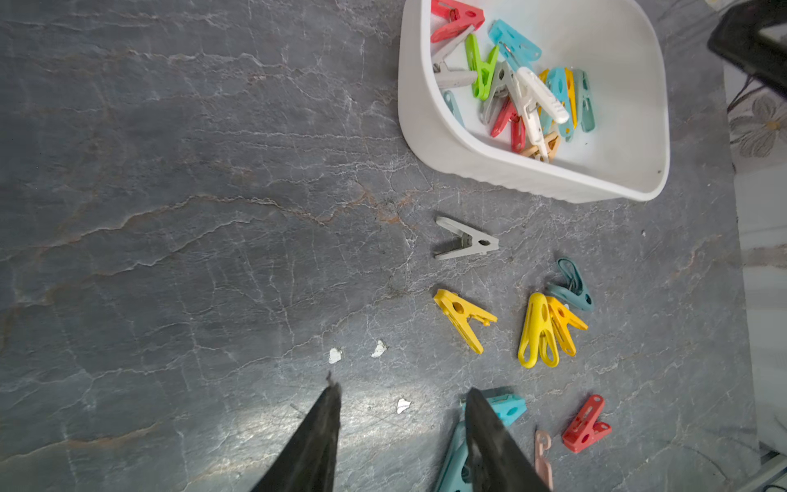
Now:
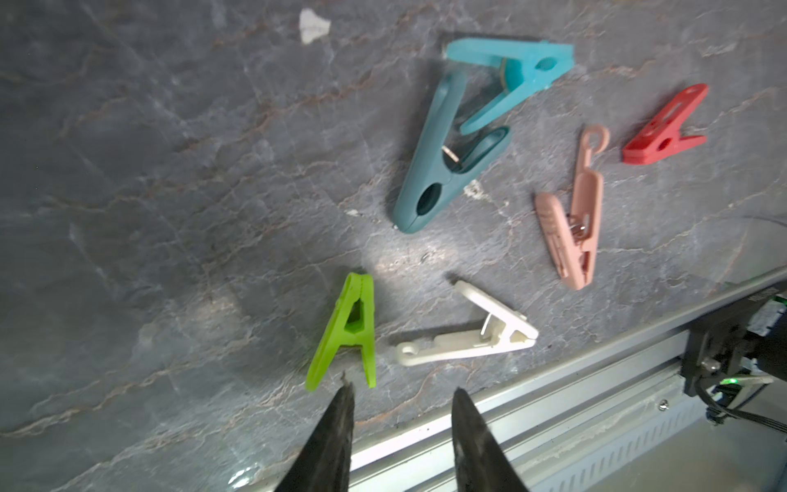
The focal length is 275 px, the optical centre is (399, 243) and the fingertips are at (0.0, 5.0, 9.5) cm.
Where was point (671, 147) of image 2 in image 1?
[590, 439]
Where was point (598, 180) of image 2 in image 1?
[547, 466]
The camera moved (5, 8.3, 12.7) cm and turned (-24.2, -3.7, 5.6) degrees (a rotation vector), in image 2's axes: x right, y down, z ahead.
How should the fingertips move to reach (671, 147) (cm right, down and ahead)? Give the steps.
In image 1: (590, 439)
Lens distortion: small, but non-square pixels can throw off triangulation
Depth by eye ≈ 14.9 cm
Right of the camera ≈ 14.8 cm
Down from the camera ≈ -4.9 cm
Offset = (right, down, depth) - fingertips = (14.8, -4.9, 14.9) - (0.0, 5.0, 9.5) = (14.8, -9.9, 5.4) cm
Between the fingers? no
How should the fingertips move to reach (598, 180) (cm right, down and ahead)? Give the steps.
In image 1: (547, 466)
Lens distortion: small, but non-square pixels can throw off triangulation
Depth by eye ≈ 13.6 cm
Right of the camera ≈ 9.8 cm
Down from the camera ≈ -2.9 cm
Offset = (right, down, depth) - fingertips = (9.8, -2.9, 13.6) - (0.0, 5.0, 9.5) = (9.8, -7.9, 4.1) cm
Between the fingers? no
